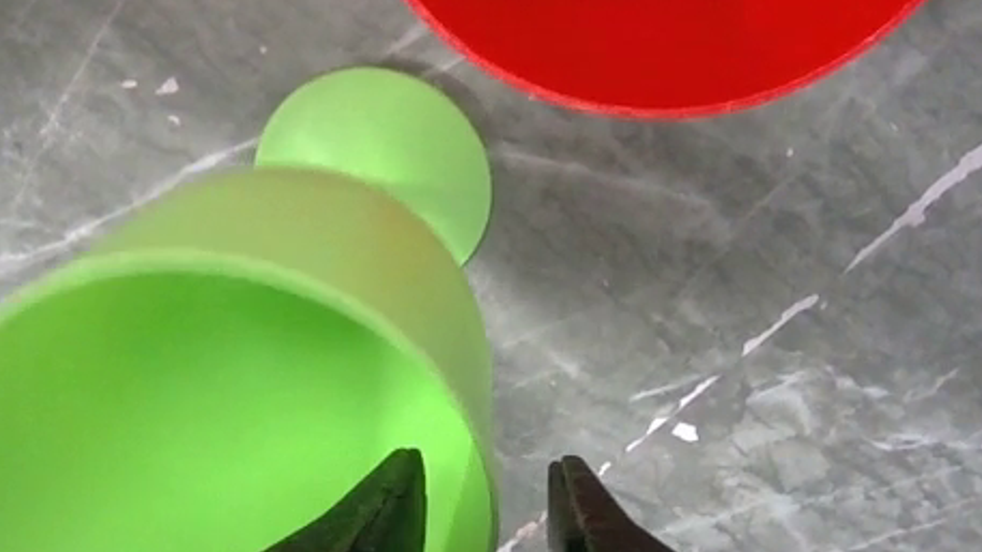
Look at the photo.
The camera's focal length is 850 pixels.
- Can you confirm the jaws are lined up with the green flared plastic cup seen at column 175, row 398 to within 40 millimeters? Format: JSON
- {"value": false}
